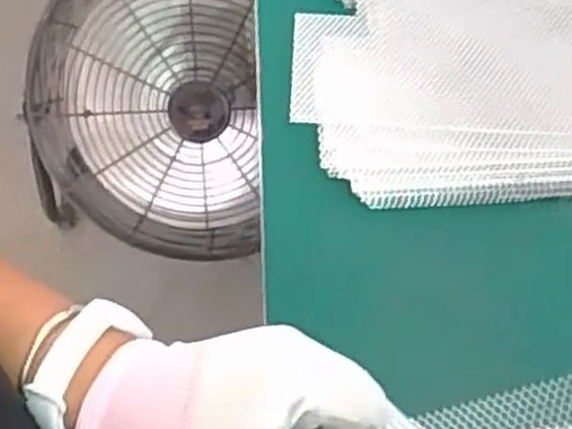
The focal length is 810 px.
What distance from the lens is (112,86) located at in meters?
1.054

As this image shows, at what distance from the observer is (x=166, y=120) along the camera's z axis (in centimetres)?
106.7

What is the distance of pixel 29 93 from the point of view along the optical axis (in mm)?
1131

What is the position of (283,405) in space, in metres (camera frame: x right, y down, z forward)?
(-0.001, 0.080, 0.345)

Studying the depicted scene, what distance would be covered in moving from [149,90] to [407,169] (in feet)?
2.045

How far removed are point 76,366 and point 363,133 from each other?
228mm

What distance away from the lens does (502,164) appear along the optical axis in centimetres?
50.1

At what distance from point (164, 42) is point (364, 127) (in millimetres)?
594

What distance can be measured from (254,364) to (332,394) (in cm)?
3.8

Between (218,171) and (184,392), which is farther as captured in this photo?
(218,171)

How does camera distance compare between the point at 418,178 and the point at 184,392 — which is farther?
the point at 418,178

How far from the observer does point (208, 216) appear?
3.686 feet

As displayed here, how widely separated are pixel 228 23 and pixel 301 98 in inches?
22.48

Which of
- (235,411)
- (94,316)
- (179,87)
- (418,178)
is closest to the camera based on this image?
(235,411)

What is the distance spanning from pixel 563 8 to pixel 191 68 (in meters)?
0.586

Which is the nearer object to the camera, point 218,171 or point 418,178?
point 418,178

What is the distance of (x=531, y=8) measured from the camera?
0.560 meters

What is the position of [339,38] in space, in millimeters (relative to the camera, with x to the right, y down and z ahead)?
(35, -116, 535)

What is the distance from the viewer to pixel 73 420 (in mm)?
362

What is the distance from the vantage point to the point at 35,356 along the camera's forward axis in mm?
373

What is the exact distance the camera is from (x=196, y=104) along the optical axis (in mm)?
1055

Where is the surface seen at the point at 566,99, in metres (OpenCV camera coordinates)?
(0.185, -0.076, 0.523)

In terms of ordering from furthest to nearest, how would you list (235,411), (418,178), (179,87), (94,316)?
(179,87), (418,178), (94,316), (235,411)
